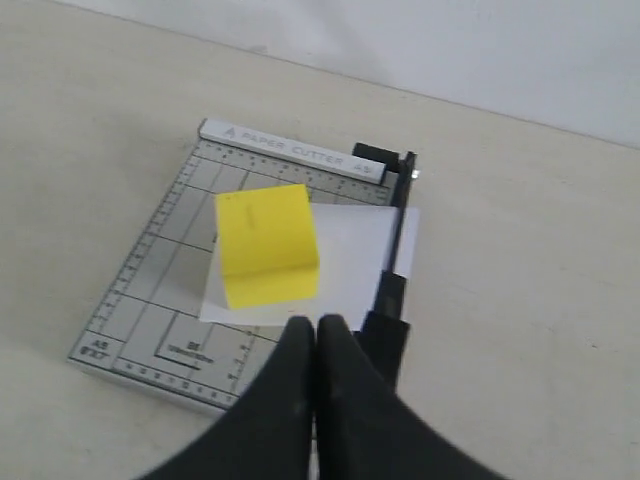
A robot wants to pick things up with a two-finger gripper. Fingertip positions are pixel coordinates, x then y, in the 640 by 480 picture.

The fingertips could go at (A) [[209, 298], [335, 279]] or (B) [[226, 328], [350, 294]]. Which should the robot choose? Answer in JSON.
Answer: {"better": "A", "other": "slips"}

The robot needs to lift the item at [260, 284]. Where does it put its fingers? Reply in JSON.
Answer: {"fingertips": [[207, 259], [327, 241]]}

